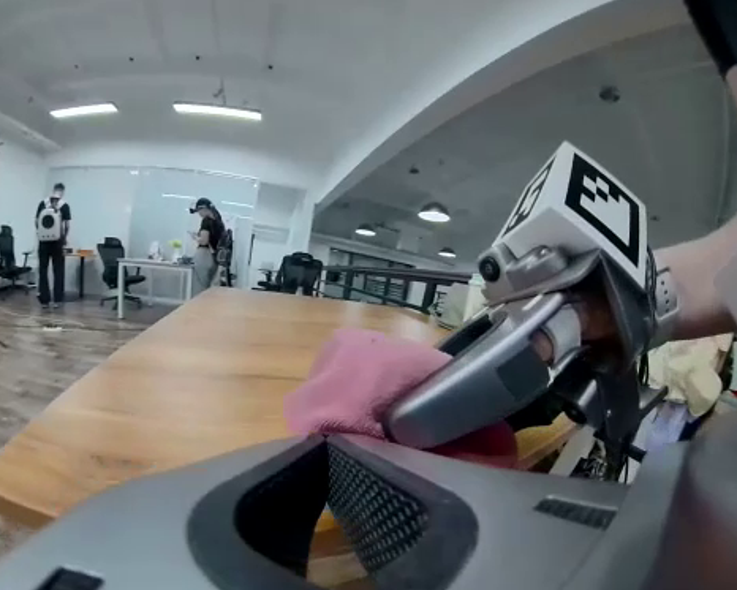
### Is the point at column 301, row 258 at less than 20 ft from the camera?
yep

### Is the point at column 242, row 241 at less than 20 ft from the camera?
yep

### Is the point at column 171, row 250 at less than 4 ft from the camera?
nope

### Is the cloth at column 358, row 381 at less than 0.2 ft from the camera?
nope

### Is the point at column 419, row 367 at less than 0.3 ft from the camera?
nope

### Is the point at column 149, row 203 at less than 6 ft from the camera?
nope

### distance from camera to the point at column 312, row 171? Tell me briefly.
Roughly 13.2 ft.

